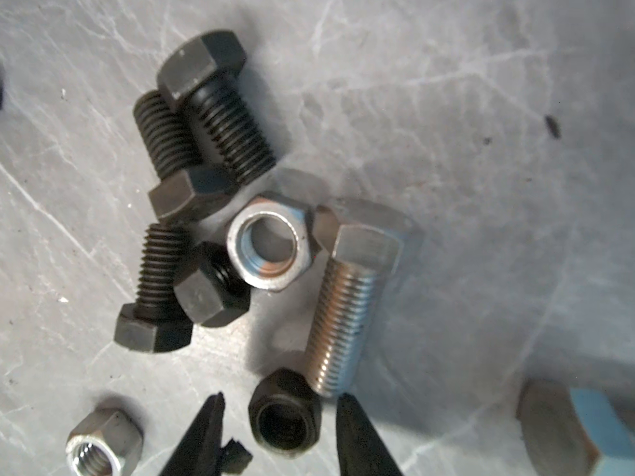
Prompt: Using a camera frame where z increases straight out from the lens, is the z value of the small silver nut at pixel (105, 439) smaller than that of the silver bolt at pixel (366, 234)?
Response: no

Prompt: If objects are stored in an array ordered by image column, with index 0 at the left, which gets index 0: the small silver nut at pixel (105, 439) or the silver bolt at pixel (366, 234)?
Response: the small silver nut

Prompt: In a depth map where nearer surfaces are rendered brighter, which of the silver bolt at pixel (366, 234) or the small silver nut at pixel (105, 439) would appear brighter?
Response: the silver bolt

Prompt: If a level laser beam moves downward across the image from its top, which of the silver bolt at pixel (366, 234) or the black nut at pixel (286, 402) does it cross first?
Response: the silver bolt

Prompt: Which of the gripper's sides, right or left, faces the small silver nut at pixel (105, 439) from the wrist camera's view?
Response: left

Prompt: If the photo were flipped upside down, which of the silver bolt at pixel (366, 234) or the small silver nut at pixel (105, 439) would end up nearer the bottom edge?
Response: the silver bolt

